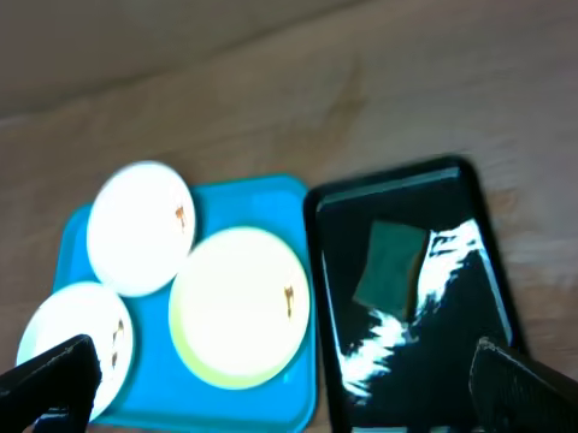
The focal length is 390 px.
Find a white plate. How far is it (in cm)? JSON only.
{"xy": [140, 233], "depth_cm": 57.2}
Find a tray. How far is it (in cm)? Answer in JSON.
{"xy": [164, 401], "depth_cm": 48.4}
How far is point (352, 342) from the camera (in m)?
0.420
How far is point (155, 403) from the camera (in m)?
0.488
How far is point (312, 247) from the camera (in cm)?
45.1
